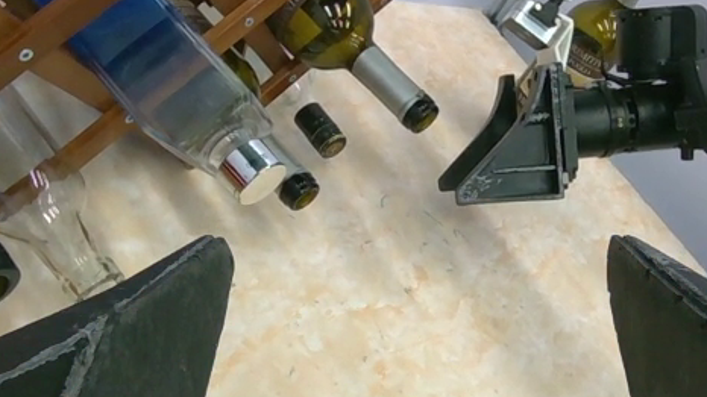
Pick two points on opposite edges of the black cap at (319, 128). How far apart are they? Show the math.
True span ≈ 5.3 cm
Edge pixels: (303, 107), (337, 152)
Span in pixels = √((337 − 303)² + (152 − 107)²) = 56 px
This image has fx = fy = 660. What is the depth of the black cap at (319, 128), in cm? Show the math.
Depth = focal length × true span / span in pixels = 660 × 5.3 / 56 = 62.5 cm
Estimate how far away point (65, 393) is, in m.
0.08
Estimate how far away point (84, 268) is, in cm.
36.5
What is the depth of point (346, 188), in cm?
62.5
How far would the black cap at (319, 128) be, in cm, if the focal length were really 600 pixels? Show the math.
Depth = focal length × true span / span in pixels = 600 × 5.3 / 56 = 56.8 cm
